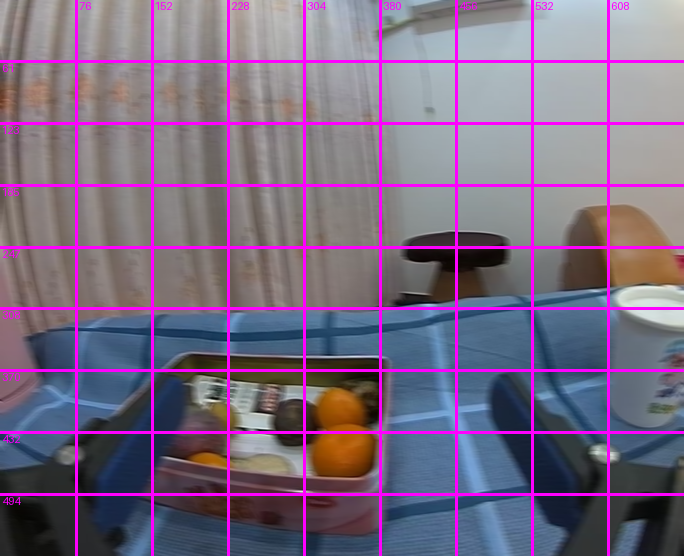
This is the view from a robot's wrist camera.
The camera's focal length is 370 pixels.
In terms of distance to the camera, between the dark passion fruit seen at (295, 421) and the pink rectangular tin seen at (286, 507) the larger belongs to the dark passion fruit.
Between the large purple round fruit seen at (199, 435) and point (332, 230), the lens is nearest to the large purple round fruit seen at (199, 435).
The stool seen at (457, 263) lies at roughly 200cm from the camera.
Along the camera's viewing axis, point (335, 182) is 208cm out.
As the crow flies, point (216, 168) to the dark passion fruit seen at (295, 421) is 130cm.
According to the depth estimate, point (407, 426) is 28cm from the camera.
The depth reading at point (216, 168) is 135cm.
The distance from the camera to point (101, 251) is 95cm.
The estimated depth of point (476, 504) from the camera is 19cm.
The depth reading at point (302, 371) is 33cm.
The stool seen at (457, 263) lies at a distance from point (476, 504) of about 191cm.
